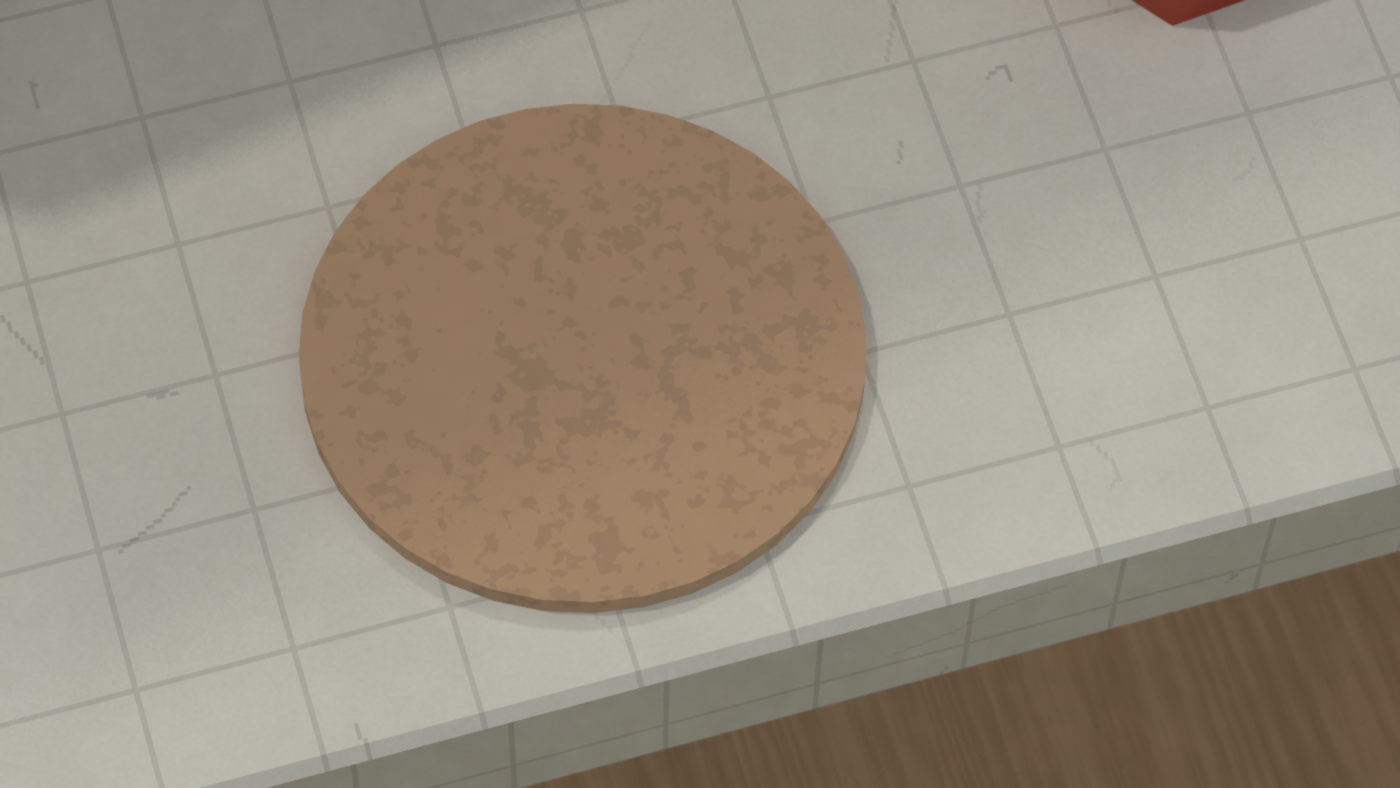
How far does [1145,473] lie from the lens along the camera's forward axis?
733 mm

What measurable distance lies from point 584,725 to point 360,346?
2.77 inches

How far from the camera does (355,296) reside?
74.1 centimetres

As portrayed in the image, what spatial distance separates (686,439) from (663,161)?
0.167ft

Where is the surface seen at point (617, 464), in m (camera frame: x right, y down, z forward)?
(-0.013, 0.011, 0.728)

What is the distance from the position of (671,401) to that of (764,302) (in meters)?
0.02

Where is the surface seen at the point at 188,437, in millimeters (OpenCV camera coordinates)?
(-81, 7, 733)

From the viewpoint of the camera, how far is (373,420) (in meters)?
0.73

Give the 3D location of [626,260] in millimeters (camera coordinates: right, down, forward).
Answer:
(-12, -21, 745)

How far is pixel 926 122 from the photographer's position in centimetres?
76.3

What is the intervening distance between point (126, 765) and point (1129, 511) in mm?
161

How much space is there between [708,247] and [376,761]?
0.331 feet

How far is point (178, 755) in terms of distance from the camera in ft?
2.32

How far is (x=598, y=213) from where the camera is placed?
74.9 centimetres

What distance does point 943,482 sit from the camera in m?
0.73

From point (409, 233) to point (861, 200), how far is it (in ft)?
0.24

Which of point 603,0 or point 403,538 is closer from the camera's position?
point 403,538

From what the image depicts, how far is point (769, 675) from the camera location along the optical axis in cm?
72.7

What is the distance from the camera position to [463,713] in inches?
28.01
